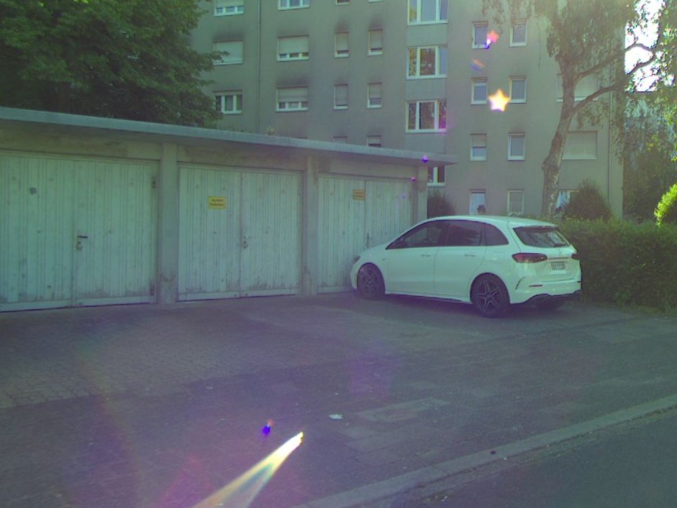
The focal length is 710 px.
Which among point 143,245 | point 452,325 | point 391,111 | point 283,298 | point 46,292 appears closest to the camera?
point 452,325

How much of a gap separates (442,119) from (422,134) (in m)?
3.58

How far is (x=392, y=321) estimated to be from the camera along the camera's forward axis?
33.8ft

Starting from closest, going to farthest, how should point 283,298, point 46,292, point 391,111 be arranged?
1. point 46,292
2. point 283,298
3. point 391,111

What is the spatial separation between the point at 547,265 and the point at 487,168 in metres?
24.4

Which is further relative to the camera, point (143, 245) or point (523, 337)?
point (143, 245)

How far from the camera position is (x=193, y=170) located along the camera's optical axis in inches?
480

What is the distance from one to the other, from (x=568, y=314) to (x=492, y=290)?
4.05 ft

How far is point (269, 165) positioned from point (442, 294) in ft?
12.9

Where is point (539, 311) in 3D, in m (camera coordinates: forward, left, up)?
(11.27, -3.23, -0.89)

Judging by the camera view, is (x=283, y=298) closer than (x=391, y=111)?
Yes

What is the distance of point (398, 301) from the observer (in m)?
12.4

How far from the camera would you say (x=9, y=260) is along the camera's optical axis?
34.8ft

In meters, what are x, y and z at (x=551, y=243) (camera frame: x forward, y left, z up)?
(10.87, -3.29, 0.15)

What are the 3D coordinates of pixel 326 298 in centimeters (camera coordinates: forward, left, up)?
(1273, 21, -75)

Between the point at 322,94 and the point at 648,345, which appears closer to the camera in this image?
the point at 648,345

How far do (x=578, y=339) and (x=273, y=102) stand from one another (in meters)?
31.6

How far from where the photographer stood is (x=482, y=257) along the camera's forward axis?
36.4ft

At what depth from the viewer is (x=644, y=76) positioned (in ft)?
52.4

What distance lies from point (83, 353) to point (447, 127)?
29246 mm

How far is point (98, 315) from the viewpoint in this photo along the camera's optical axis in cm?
1030

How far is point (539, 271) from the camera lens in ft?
34.9

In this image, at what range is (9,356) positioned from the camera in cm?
772
